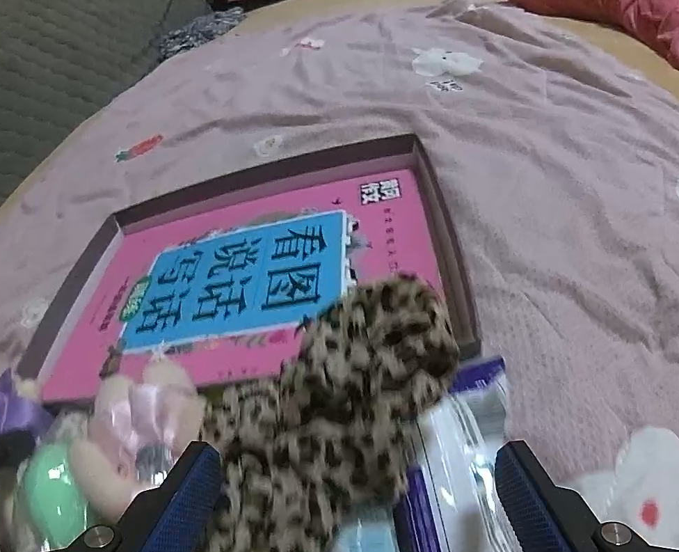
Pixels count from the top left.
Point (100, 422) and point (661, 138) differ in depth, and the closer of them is point (100, 422).
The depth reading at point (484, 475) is 5.2 inches.
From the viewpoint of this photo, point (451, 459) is 5.4 inches away.
